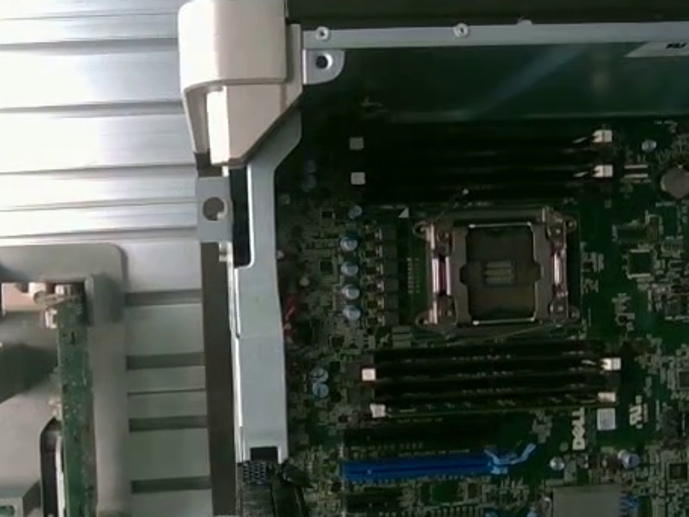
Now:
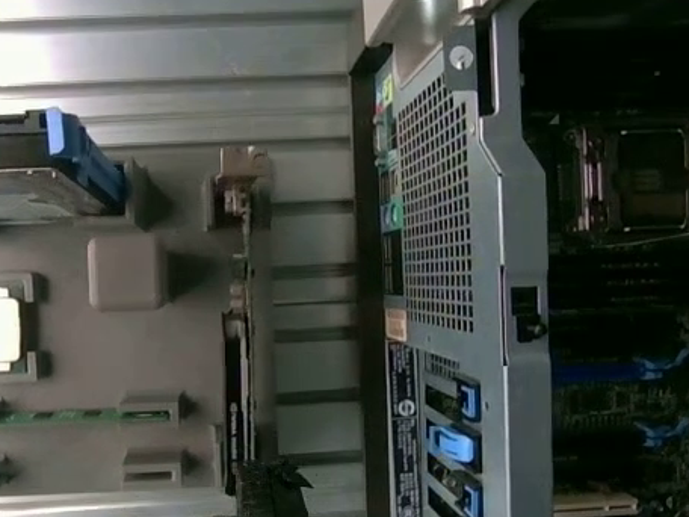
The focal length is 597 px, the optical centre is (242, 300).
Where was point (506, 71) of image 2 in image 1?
[262, 220]
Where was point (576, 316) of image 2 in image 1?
[426, 410]
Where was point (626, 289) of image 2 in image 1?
[476, 382]
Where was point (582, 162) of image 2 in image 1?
[430, 256]
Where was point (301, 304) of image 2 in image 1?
[156, 394]
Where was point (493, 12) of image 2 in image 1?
[247, 163]
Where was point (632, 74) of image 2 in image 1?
[481, 167]
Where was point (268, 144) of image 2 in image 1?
[122, 235]
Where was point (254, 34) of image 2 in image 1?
[107, 125]
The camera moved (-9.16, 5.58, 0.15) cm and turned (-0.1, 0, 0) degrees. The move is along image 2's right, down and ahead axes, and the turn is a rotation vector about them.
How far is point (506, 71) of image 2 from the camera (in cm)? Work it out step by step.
In image 1: (262, 220)
Lens distortion: small
With the camera's turn undone = (262, 220) rotated by (0.1, 0, 0) degrees = (262, 219)
Disparity in x = 262 − 506 = -244 px
Pixels from centre = 262 − 242 = 20 px
Depth = (focal length × move right − pixels from centre × move ahead) ÷ disparity = (597 × (-9.16) − 20 × 0.15) ÷ (-244) = (-5468.52 − 3) ÷ (-244) = -5471.52 ÷ (-244) = 22.4 cm
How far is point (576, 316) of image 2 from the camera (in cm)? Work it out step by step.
In image 1: (426, 410)
Lens distortion: small
With the camera's turn undone = (426, 410) rotated by (0.1, 0, 0) degrees = (426, 409)
Disparity in x = 426 − 576 = -150 px
Pixels from centre = 426 − 242 = 184 px
Depth = (focal length × move right − pixels from centre × move ahead) ÷ disparity = (597 × (-9.16) − 184 × 0.15) ÷ (-150) = (-5468.52 − 27.6) ÷ (-150) = -5496.12 ÷ (-150) = 36.6 cm
